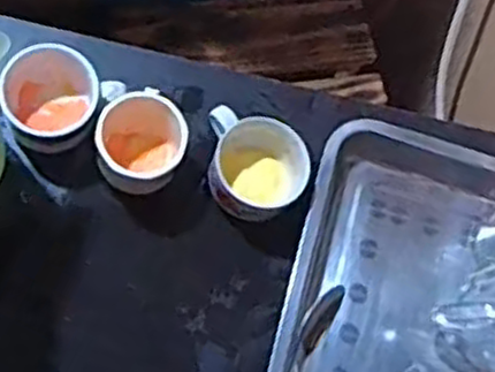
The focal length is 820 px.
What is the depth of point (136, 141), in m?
0.697
